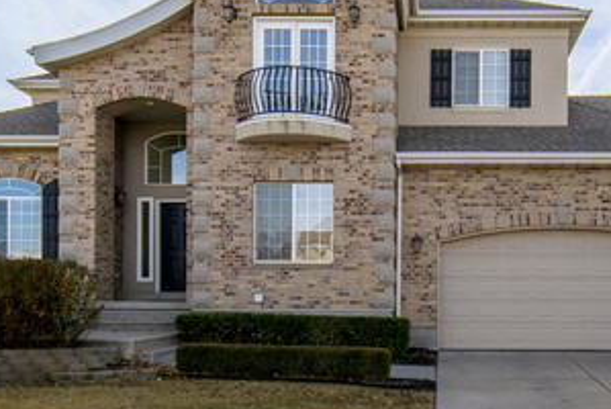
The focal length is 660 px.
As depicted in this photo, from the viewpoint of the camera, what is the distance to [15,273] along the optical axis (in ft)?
33.6

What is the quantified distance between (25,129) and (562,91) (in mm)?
12091

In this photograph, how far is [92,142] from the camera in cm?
1411

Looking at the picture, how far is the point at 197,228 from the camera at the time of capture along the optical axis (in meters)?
13.1

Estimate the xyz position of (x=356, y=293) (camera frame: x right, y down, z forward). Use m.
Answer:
(1.01, 1.71, 12.60)

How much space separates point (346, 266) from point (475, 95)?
16.6ft

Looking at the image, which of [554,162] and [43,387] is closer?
[43,387]

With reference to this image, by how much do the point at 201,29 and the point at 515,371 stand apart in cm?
875

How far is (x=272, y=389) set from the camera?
9.09 m

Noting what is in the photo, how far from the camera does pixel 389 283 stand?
1255 cm

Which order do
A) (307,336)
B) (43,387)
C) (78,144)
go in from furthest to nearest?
(78,144) > (307,336) > (43,387)

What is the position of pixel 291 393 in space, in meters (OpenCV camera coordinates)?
(-0.17, 2.53, 8.81)

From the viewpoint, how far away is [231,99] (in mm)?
13248

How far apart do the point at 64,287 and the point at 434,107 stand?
841 centimetres

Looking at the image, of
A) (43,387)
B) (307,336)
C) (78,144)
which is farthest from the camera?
(78,144)

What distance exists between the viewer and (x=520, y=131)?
13.8 meters

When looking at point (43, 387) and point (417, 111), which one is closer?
point (43, 387)

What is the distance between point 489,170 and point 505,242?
1466 millimetres

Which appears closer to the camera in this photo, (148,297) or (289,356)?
(289,356)

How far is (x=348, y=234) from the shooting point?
41.9 feet

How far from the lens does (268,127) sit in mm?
12526

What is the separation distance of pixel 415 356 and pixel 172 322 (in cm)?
477

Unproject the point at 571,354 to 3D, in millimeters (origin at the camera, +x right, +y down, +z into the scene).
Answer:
(5078, 2862, 12093)
